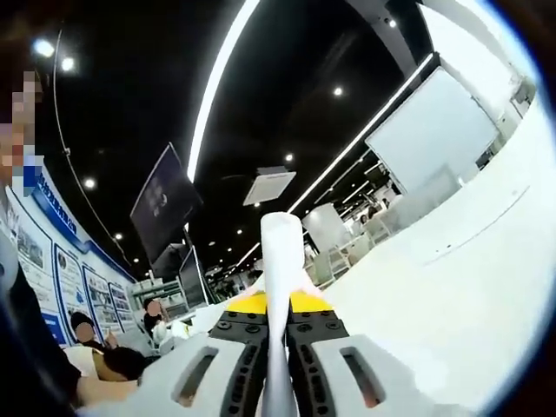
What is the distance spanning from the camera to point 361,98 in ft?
9.412

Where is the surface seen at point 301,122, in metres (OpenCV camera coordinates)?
(0.400, -1.558, 2.947)

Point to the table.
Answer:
(469,295)

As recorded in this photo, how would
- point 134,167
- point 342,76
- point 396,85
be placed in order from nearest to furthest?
point 134,167 < point 342,76 < point 396,85

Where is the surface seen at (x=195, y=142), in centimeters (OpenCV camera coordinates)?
(-95.8, -78.8, 185.0)

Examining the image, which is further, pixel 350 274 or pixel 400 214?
pixel 400 214

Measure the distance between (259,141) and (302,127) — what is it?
2.780 ft

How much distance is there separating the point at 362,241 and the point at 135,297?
5.446m

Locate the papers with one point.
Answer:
(281, 287)

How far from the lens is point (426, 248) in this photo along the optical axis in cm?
33.6

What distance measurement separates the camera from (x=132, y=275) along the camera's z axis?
11.961ft

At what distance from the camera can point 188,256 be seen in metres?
0.715

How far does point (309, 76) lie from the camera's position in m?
2.163

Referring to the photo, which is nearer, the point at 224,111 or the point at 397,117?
the point at 397,117

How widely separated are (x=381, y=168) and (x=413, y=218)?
205.8cm

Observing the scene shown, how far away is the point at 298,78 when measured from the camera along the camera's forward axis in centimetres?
214.0

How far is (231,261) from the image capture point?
18.217ft

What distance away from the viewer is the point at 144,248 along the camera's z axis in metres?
0.868

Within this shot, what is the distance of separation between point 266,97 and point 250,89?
0.972 feet
